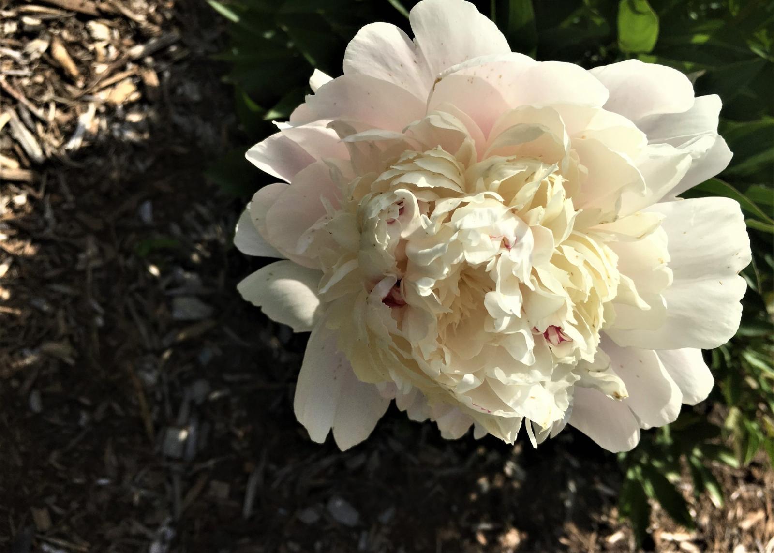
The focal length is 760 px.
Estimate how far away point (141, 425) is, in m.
0.532
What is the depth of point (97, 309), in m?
0.538
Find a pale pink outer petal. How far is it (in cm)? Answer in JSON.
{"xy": [525, 82], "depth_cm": 27.9}
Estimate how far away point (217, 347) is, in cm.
54.2
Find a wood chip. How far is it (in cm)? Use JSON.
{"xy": [25, 139], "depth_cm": 54.3}
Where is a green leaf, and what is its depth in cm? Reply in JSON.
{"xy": [634, 506], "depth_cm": 48.4}
